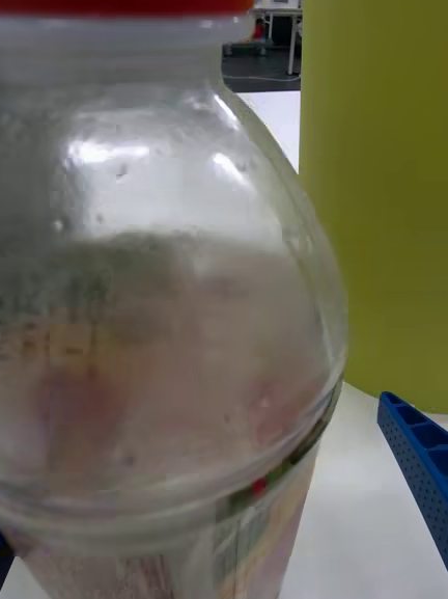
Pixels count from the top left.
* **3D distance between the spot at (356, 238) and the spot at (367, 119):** 53 mm
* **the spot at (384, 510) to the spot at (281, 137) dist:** 514 mm
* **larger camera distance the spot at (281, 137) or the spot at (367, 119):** the spot at (281, 137)
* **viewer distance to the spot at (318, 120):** 182 mm
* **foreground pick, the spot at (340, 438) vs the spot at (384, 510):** the spot at (384, 510)
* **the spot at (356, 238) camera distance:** 188 mm
